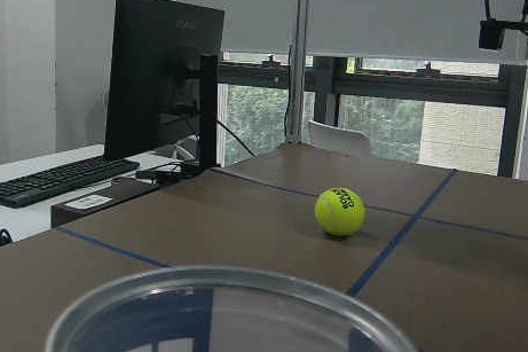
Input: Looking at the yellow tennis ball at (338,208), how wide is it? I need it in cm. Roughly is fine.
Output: Around 7 centimetres
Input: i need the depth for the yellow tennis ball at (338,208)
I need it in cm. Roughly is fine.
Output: Around 77 centimetres
